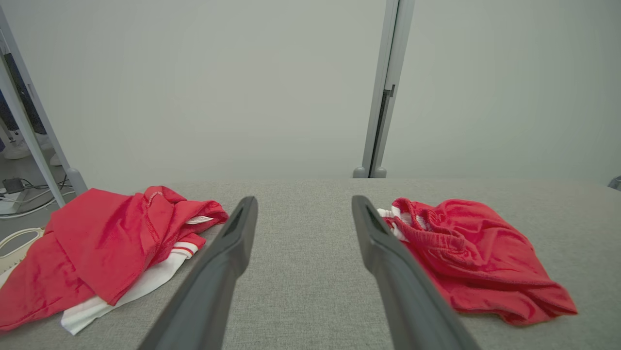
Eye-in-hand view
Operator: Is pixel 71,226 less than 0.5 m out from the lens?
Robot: yep
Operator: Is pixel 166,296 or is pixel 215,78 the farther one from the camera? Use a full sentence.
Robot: Comparing pixel 166,296 with pixel 215,78, the object at greater depth is pixel 215,78.
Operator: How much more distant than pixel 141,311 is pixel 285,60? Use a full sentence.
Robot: Seen from the camera, pixel 285,60 lies further off than pixel 141,311 by about 0.411 m.
